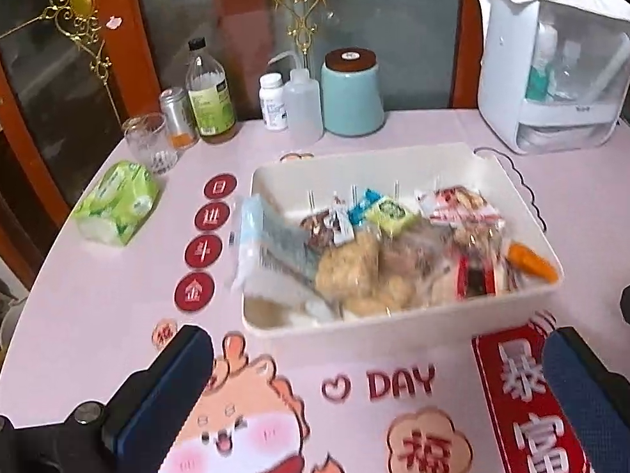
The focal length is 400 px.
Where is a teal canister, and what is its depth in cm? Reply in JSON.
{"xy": [351, 95], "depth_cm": 62.6}
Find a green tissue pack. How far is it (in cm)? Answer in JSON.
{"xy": [116, 203], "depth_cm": 51.2}
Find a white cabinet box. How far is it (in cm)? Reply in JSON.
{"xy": [555, 72], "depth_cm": 56.3}
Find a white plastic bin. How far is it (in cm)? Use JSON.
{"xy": [530, 232], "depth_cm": 41.8}
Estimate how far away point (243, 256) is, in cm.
34.9
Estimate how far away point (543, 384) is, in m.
0.363
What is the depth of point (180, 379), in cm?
8.9
